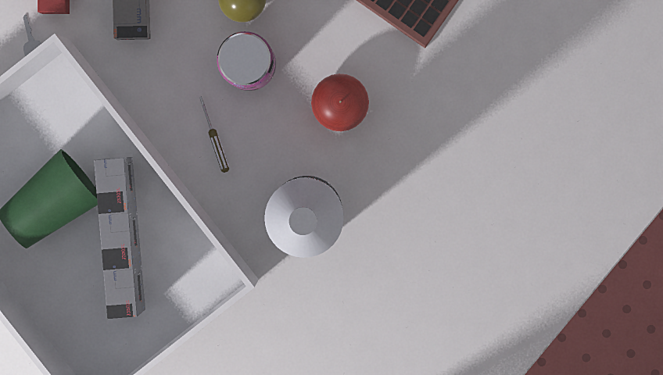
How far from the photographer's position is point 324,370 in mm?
2161

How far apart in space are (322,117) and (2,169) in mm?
407

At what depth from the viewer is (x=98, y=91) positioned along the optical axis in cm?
203.3

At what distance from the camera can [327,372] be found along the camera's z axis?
216.1 centimetres

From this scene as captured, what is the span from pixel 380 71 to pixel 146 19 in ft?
0.97

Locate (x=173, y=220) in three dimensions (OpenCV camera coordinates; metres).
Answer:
(-0.196, 0.041, 2.154)

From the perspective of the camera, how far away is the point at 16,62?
2.15 metres

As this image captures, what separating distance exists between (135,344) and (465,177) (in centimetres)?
46.1

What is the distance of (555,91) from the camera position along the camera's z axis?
2.15 metres

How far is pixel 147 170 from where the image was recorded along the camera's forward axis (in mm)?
2152

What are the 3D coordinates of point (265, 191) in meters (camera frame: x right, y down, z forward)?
(-0.082, 0.005, 2.156)

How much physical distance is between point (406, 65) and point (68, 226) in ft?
1.53

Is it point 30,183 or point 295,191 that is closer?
point 295,191

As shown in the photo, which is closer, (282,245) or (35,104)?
(282,245)

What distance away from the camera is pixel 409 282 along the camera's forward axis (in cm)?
215.8

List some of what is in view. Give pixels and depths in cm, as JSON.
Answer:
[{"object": "box", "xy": [120, 237], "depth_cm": 206.5}, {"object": "bottle", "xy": [304, 216], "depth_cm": 184.5}]

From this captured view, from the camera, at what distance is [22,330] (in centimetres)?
206.7
